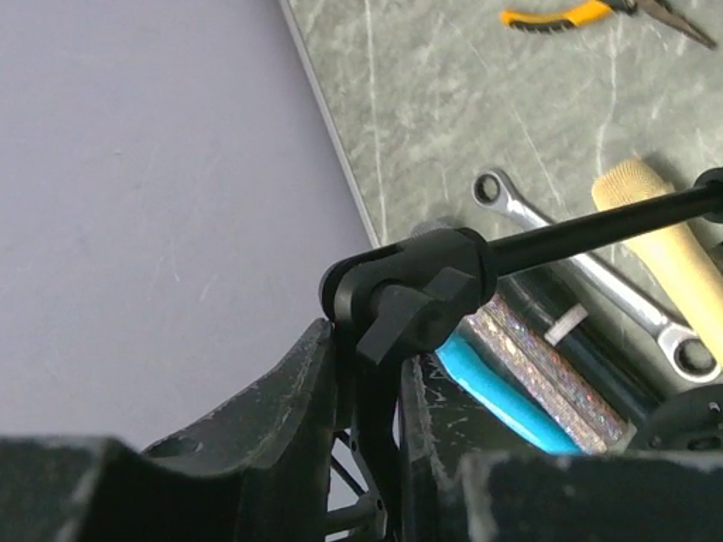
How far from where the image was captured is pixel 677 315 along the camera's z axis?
41.7cm

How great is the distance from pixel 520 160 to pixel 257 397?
42.2 cm

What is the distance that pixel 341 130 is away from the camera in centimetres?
60.9

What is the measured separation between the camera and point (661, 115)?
1.305 ft

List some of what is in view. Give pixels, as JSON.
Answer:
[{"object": "boom stand", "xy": [592, 220]}]

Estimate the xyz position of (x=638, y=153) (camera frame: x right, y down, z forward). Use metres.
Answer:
(0.195, -0.083, 0.413)

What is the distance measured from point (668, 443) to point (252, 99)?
1.676 ft

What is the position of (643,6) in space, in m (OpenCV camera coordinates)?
(0.185, -0.174, 0.383)

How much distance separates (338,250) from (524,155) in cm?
22.2

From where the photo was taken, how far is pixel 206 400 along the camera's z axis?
484 millimetres

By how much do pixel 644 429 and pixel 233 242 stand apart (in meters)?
0.398

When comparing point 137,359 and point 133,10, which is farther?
point 133,10

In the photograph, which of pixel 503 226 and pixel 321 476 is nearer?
pixel 321 476

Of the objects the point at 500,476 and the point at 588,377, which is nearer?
the point at 500,476

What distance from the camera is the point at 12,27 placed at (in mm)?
481

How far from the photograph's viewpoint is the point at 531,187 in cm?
47.6

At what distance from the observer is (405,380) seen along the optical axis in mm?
105

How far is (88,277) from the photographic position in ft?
1.501
